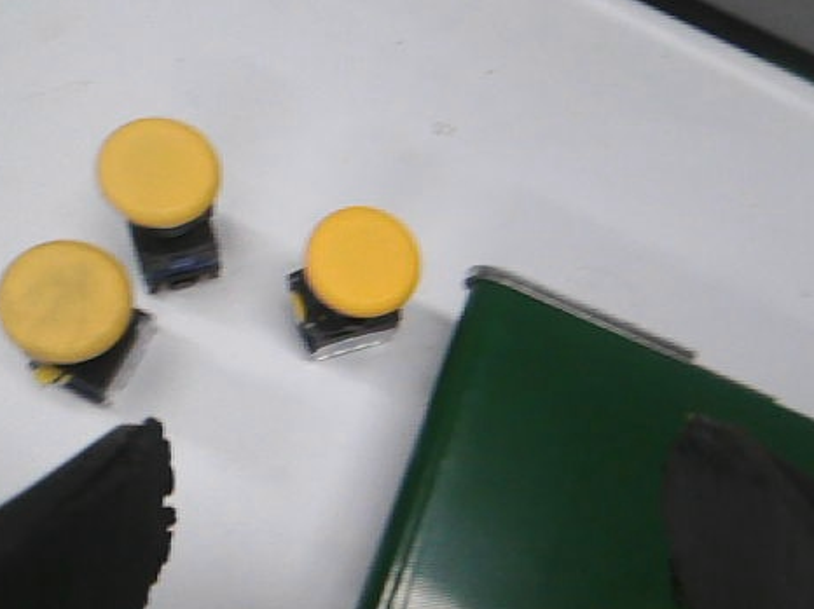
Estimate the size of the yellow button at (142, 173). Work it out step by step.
Physical span ≈ 3.7 cm
Edges: (98, 173), (219, 173)
Span in pixels = 219 - 98 = 121 px
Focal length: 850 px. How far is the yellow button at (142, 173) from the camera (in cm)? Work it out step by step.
Depth = focal length * physical span / span in pixels = 850 * 3.7 / 121 = 26.0 cm
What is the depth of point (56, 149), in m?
0.348
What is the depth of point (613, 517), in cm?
27.4
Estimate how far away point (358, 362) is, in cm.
34.2
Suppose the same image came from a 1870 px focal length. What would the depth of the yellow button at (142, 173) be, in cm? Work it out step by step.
Depth = focal length * physical span / span in pixels = 1870 * 3.7 / 121 = 57.2 cm
